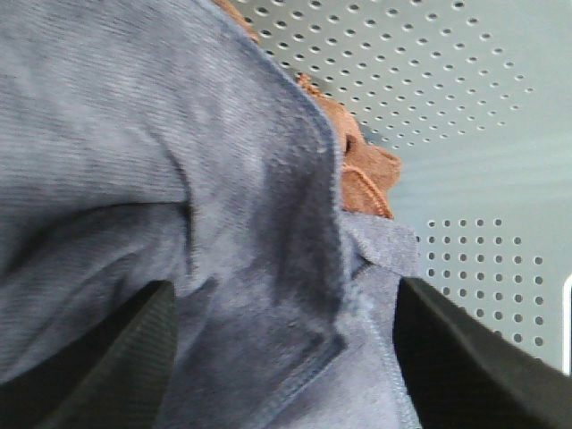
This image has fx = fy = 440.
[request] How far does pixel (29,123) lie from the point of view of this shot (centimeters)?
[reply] 11.4 cm
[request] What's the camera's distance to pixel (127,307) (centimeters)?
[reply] 9.8 cm
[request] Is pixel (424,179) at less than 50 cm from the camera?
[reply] yep
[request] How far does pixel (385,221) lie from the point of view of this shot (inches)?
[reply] 8.5 in
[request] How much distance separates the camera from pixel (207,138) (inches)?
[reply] 5.7 in
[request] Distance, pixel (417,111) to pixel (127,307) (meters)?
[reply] 0.176 m
